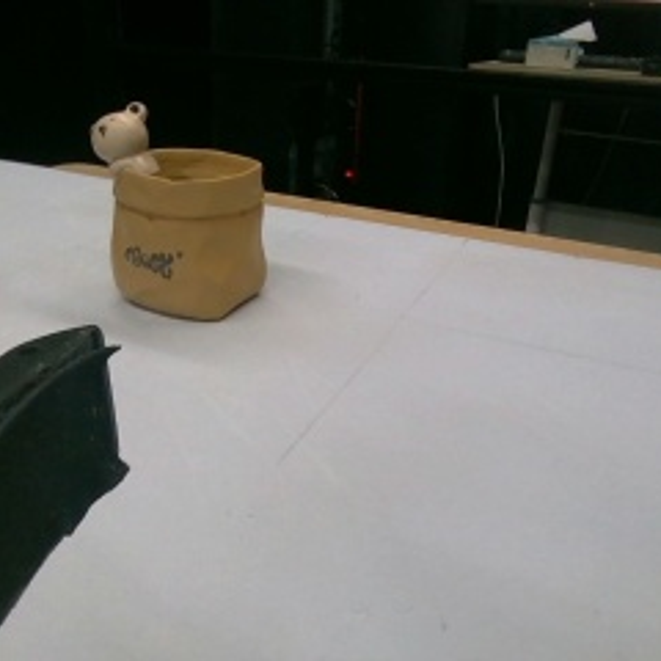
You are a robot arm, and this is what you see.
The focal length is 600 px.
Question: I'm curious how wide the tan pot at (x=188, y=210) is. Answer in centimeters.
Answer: 7.7 centimeters

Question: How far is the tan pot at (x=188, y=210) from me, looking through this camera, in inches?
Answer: 11.6 inches

